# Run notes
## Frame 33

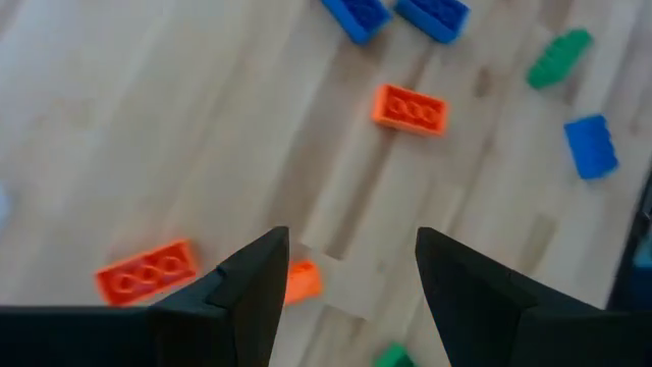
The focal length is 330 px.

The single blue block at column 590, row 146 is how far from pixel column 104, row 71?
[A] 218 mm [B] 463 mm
[B] 463 mm
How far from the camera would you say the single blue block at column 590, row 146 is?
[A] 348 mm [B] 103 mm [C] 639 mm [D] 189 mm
[A] 348 mm
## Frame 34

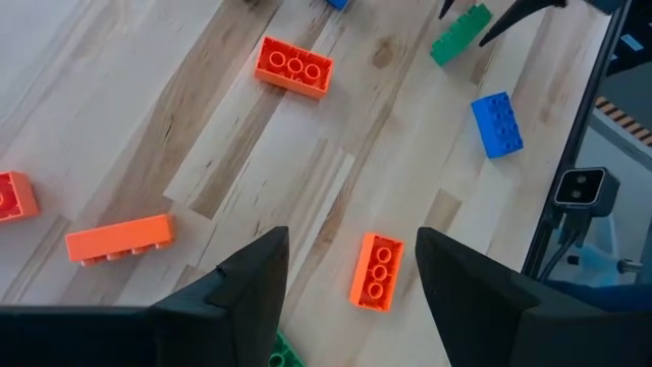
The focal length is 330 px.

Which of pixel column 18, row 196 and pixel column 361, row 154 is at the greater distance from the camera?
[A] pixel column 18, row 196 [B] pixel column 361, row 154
[B] pixel column 361, row 154
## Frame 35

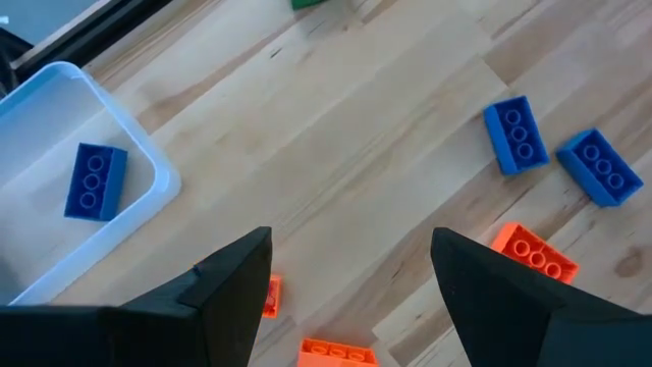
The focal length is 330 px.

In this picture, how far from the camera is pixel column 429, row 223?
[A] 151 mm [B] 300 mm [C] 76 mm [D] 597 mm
[B] 300 mm
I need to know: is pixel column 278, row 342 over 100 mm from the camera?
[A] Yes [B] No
[A] Yes
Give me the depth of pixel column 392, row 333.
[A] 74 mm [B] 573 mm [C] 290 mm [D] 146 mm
[C] 290 mm
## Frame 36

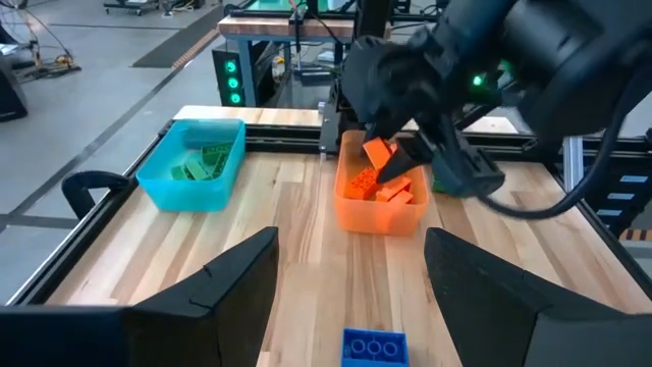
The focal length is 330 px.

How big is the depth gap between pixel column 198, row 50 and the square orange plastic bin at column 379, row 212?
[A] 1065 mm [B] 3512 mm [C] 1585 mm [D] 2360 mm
[B] 3512 mm
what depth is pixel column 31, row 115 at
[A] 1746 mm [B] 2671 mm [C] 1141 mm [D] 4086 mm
[B] 2671 mm
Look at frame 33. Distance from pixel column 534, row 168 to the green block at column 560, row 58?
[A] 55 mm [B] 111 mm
[B] 111 mm
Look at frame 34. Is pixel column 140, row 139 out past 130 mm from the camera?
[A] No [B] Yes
[B] Yes
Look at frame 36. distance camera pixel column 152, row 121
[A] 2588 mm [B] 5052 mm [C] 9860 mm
[A] 2588 mm
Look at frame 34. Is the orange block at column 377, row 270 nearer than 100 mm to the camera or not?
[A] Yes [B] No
[B] No
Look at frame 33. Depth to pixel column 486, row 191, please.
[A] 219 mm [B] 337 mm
[B] 337 mm
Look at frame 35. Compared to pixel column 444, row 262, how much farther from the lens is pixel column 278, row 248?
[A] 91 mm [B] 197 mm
[B] 197 mm
